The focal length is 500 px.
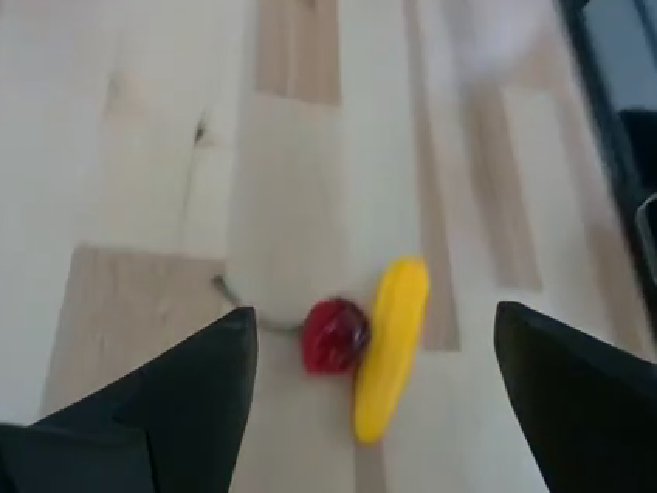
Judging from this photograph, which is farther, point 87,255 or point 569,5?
point 569,5

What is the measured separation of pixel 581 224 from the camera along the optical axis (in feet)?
0.761

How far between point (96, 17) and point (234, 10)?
56mm

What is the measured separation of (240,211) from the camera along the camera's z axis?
17.8 centimetres

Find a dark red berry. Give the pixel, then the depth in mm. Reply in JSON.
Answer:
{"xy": [333, 335], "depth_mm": 153}

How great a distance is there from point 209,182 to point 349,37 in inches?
4.11

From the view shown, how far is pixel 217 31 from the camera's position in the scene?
0.207m

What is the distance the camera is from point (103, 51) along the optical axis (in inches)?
7.31

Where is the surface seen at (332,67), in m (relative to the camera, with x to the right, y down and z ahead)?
(0.002, -0.079, 0.220)

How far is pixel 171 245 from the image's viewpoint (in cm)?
16.5

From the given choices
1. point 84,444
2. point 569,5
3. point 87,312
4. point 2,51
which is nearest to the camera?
point 84,444

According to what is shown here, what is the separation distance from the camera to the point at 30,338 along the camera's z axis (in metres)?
0.141

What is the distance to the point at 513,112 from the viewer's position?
0.248 metres

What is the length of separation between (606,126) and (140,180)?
236 mm

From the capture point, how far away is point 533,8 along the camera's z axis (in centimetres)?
29.1

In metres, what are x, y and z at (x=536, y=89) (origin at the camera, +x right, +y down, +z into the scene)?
(0.109, -0.083, 0.261)

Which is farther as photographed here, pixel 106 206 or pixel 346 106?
pixel 346 106

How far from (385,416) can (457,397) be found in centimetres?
3.5
